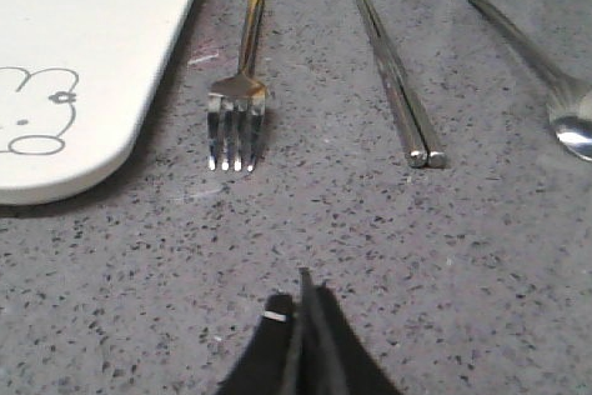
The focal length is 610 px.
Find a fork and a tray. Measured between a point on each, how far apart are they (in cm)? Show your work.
Fork: pixel (236, 98), depth: about 24.0 cm
Tray: pixel (23, 60), depth: about 29.6 cm
Gap across the image: about 11.0 cm
Depth gap = 29.6 - 24.0 = 5.6 cm
Straight-line distance = sqrt(gap across the image^2 + depth gap^2) = sqrt(11.0^2 + 5.6^2) = 12.3 cm
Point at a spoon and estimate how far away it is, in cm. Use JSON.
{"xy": [571, 98], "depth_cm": 28.0}
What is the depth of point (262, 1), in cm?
37.4
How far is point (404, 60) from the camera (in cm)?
31.9
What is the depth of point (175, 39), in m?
0.304
